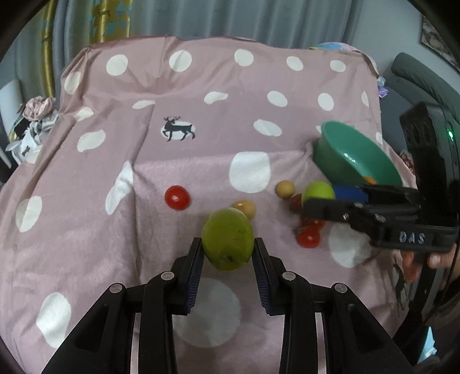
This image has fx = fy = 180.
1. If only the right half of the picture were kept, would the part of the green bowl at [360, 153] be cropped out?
no
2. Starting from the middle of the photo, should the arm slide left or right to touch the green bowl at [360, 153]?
right
